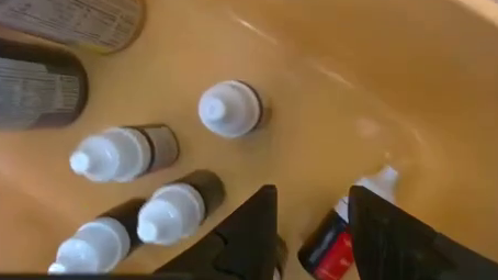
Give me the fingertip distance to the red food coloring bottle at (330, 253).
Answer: 3 cm
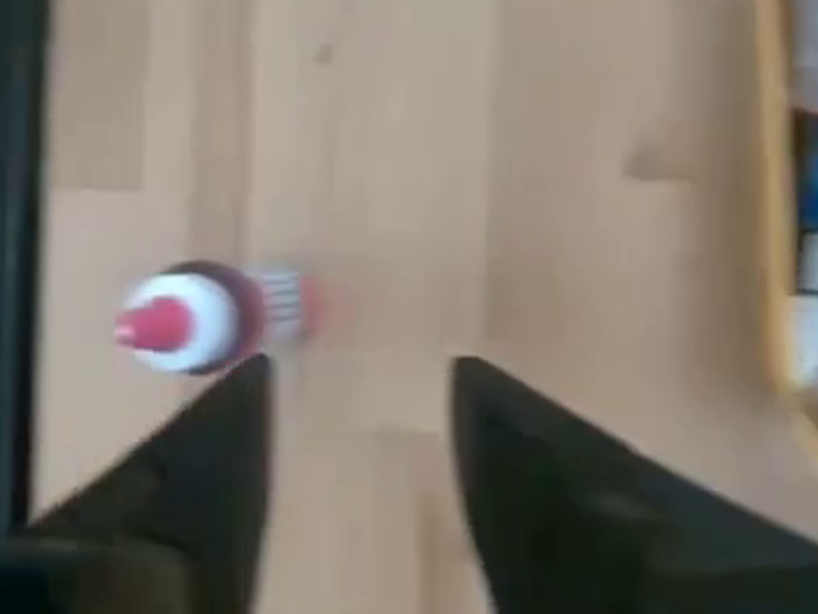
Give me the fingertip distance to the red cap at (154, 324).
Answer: 10 cm
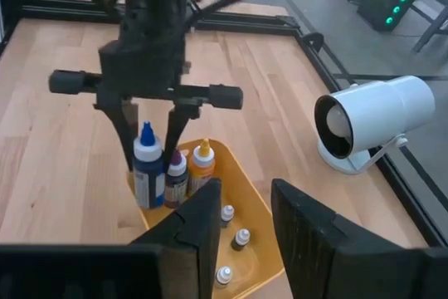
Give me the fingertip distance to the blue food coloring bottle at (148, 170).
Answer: 19 cm
